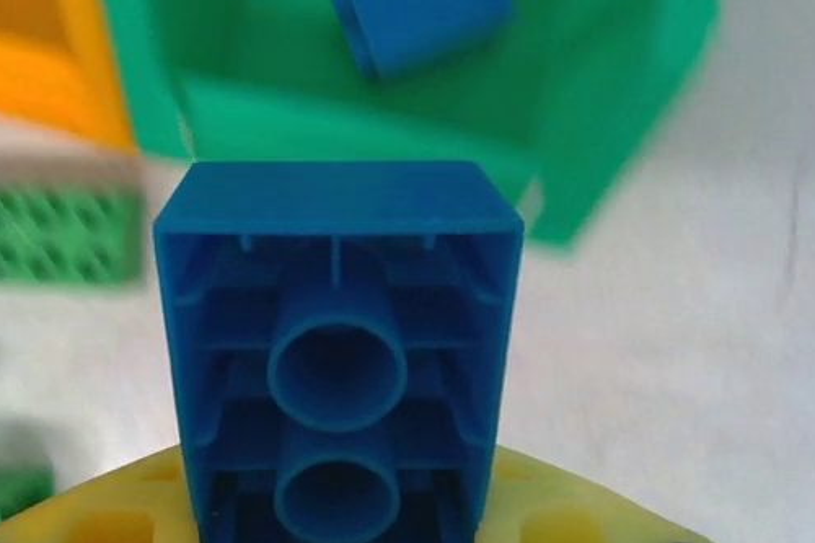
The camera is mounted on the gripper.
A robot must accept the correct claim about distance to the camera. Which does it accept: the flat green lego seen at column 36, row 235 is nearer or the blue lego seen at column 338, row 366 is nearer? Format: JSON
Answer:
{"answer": "the blue lego is nearer"}
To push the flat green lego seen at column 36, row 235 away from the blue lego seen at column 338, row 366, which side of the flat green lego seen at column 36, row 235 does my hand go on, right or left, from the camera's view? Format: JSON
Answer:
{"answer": "right"}
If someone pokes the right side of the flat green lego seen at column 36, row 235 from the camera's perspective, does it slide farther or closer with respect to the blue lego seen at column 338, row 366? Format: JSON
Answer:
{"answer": "farther"}
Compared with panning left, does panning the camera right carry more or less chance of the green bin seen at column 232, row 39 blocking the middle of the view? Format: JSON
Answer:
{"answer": "less"}
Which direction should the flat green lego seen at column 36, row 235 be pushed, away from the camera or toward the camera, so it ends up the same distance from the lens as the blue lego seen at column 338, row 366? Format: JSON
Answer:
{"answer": "toward the camera"}
